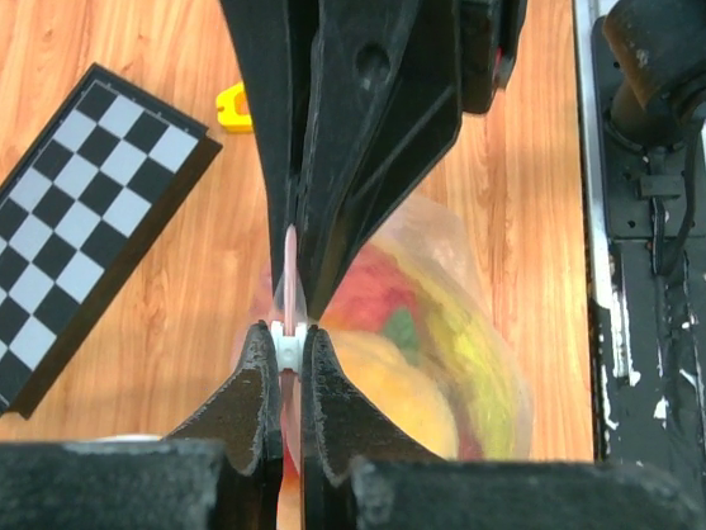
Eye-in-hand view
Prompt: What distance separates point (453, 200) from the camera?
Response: 47.4 cm

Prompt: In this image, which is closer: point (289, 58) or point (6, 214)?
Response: point (289, 58)

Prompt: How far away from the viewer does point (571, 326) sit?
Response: 43.4 cm

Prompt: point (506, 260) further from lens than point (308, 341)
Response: yes

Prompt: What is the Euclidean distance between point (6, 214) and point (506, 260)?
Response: 45.8 cm

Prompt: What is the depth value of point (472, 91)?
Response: 16.3 cm

